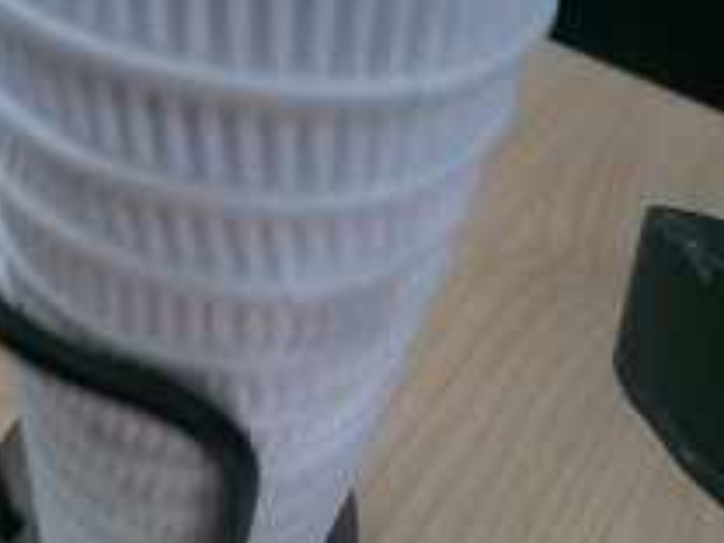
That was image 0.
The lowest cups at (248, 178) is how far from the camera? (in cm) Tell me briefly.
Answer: Looks like 9.0 cm.
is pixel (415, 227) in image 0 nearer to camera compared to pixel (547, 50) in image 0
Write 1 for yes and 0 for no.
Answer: 1
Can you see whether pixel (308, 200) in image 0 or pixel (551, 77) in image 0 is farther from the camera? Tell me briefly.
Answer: pixel (551, 77) in image 0
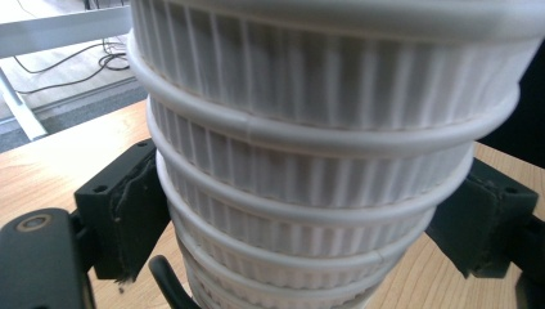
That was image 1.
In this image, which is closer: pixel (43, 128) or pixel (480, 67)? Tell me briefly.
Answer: Pixel (480, 67), I think.
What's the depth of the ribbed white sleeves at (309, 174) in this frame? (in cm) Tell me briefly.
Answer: Roughly 4.2 cm from the viewpoint.
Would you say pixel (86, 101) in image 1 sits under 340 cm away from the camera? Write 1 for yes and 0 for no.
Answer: 1
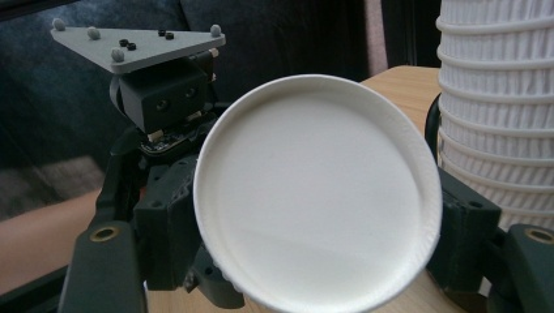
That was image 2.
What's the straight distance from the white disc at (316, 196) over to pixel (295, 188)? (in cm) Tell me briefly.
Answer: I get 0.6 cm.
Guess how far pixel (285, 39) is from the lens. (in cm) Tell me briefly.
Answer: Estimated at 129.0 cm.
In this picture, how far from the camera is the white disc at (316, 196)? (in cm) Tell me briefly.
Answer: I'd estimate 7.6 cm.
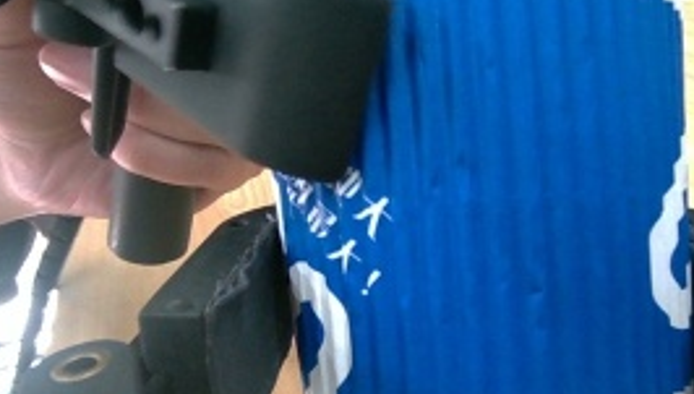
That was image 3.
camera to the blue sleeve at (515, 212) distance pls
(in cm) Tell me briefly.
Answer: 6.2 cm, roughly.
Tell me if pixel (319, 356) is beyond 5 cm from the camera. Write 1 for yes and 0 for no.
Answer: 1
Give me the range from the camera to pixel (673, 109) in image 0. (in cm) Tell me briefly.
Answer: 45.8 cm.
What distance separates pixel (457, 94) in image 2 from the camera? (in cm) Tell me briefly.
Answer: Pixel (457, 94) in image 2 sits about 13.4 cm away.
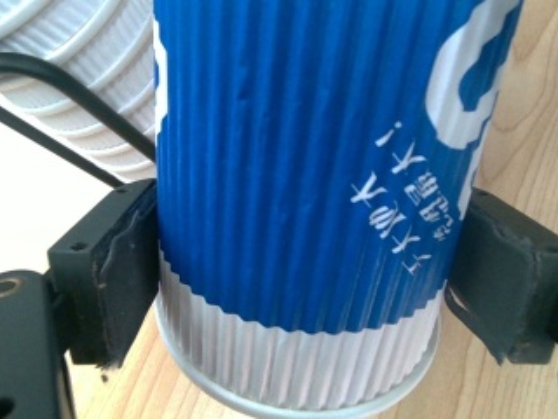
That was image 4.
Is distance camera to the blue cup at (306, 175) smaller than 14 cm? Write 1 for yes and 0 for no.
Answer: 1
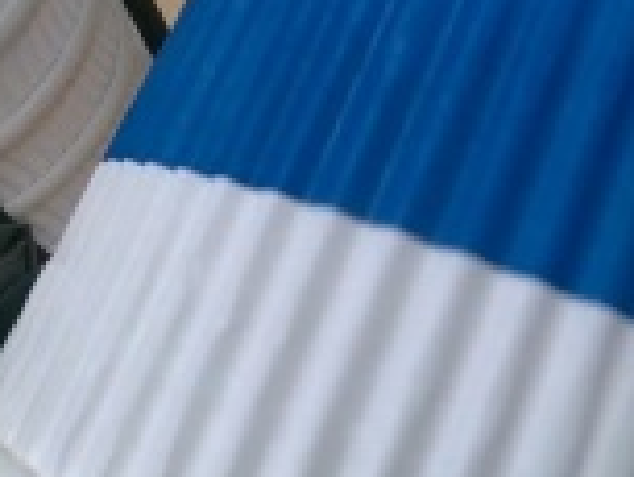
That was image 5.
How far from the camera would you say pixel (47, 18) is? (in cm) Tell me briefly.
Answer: Approximately 15.9 cm.
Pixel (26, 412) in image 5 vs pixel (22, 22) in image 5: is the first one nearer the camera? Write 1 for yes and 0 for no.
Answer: 1
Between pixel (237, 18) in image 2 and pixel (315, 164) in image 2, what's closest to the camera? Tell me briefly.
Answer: Pixel (315, 164) in image 2 is the nearer one.
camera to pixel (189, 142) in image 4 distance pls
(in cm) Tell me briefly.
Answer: Roughly 6.7 cm.
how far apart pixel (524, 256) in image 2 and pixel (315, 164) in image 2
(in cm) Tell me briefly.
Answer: Somewhere around 4.9 cm.
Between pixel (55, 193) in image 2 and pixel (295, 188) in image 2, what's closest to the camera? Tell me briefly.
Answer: Looks like pixel (295, 188) in image 2.
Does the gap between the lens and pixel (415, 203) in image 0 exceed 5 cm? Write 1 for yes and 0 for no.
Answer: 1
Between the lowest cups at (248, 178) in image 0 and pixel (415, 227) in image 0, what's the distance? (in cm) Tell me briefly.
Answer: Around 2.8 cm.
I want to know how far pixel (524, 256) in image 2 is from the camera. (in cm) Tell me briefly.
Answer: It's about 6.0 cm away.
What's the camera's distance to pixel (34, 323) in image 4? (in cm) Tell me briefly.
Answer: It's 5.9 cm away.
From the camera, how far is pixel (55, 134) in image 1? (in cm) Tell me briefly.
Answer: I'd estimate 34.2 cm.
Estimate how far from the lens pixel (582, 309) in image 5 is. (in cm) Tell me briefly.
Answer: Roughly 5.4 cm.
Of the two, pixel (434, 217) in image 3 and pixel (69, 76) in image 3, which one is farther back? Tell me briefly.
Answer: Pixel (69, 76) in image 3, it's more distant.
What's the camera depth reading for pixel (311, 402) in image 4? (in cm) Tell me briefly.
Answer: The camera is 7.9 cm from pixel (311, 402) in image 4.
